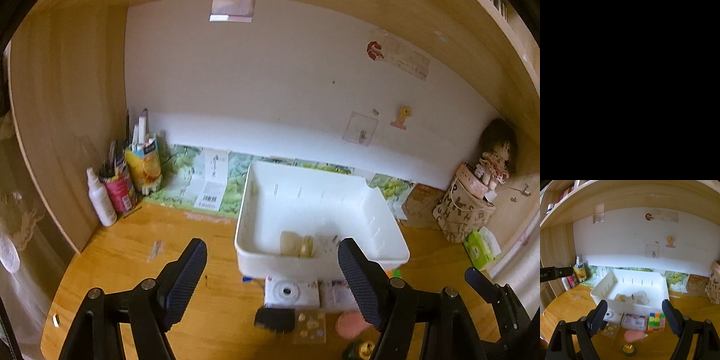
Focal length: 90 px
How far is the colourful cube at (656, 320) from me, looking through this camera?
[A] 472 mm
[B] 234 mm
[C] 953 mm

[B]

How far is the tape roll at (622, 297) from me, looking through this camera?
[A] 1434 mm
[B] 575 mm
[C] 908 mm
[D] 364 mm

[D]

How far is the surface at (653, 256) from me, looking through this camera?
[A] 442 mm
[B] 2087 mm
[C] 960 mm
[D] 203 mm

[A]

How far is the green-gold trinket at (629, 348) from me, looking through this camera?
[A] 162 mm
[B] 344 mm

[A]

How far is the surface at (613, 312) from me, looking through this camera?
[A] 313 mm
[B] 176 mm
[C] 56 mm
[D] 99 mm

[A]

